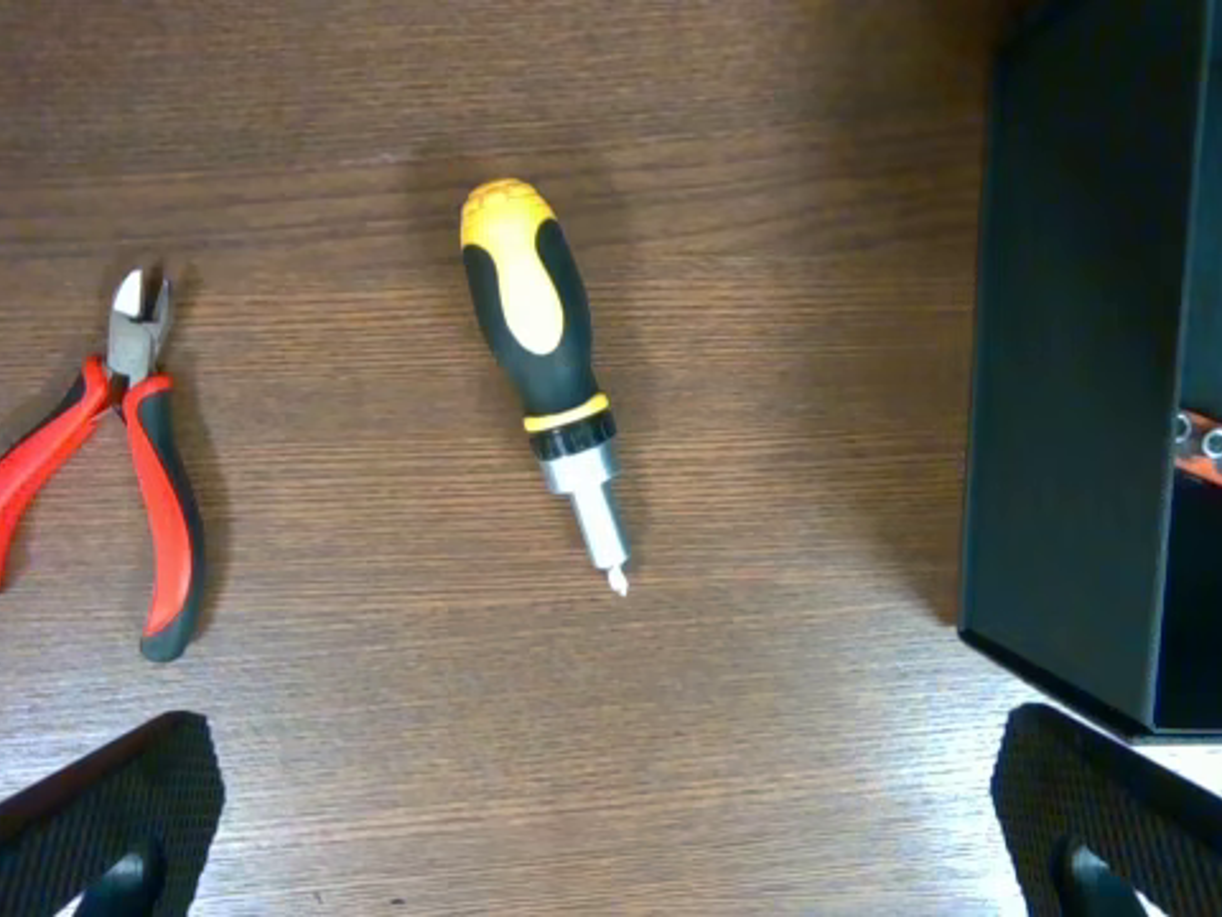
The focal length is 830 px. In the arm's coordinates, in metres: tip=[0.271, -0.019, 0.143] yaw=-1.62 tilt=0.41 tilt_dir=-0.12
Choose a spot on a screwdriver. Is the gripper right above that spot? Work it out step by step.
Screwdriver: at (528, 294)
Where the gripper would land: (593, 551)
Offset right in the picture ≈ -0.017 m
Offset up in the picture ≈ 0.070 m
Picture right, in the arm's axes = (cos(yaw), sin(yaw)) = (cos(-1.62), sin(-1.62)) = (-0.049, -0.999)
Picture up, in the arm's axes = (-sin(yaw), cos(yaw)) = (0.999, -0.049)
Move = offset right · picture right + offset up · picture up = -0.017 · (-0.049, -0.999) + 0.070 · (0.999, -0.049) = (0.071, 0.014) m
Goal = tip + move = (0.271, -0.019) + (0.071, 0.014) = (0.342, -0.005) m
Length of the move = √(0.071² + 0.014²) = 0.072 m
Lined up (within 0.02 m)? 0.072 ≥ 0.02, so no
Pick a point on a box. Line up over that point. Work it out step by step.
Box: at (1202, 638)
Where the gripper would land: (593, 551)
Offset right in the picture ≈ 0.188 m
Offset up in the picture ≈ -0.026 m
Picture right, in the arm's axes = (cos(yaw), sin(yaw)) = (cos(-1.62), sin(-1.62)) = (-0.049, -0.999)
Picture up, in the arm's axes = (-sin(yaw), cos(yaw)) = (0.999, -0.049)
Move = offset right · picture right + offset up · picture up = 0.188 · (-0.049, -0.999) + (-0.026) · (0.999, -0.049) = (-0.035, -0.187) m
Goal = tip + move = (0.271, -0.019) + (-0.035, -0.187) = (0.236, -0.206) m
Length of the move = √((-0.035)² + (-0.187)²) = 0.190 m
Lined up before the move (within 0.02 m)? 0.190 ≥ 0.02, so no
